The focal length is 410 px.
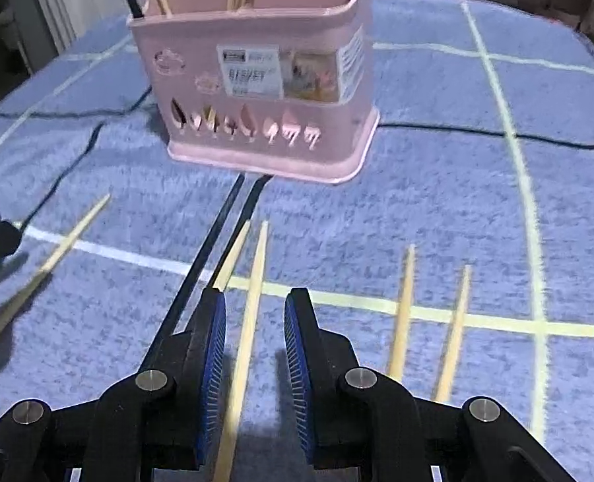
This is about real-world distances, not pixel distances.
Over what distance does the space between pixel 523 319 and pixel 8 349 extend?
276 millimetres

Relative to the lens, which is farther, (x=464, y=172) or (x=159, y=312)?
(x=464, y=172)

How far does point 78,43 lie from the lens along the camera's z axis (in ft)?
1.746

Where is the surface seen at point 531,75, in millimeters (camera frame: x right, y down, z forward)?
(236, -153, 327)

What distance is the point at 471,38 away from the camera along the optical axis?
15.18 inches

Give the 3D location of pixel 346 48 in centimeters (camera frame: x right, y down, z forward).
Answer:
(2.8, -9.9, 19.5)

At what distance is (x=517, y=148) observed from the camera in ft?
0.834

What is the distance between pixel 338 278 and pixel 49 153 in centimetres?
27.9

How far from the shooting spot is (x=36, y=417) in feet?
0.194

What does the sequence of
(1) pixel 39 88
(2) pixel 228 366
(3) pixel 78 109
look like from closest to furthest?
(2) pixel 228 366 < (3) pixel 78 109 < (1) pixel 39 88

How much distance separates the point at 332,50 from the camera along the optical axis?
0.624ft

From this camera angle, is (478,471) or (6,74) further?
(6,74)

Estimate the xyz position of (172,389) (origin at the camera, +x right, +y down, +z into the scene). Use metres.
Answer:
(-0.024, 0.030, 0.075)

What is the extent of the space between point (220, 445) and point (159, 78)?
22.1cm

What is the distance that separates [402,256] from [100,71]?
42.7cm

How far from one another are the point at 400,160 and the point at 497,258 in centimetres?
9.4

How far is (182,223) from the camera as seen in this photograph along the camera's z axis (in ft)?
0.790

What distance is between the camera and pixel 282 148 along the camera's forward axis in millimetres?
253

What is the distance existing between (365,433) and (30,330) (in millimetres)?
207

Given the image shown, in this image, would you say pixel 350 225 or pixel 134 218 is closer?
pixel 350 225

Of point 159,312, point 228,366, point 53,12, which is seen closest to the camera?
point 228,366

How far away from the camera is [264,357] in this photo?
180 mm

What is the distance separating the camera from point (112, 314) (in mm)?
200
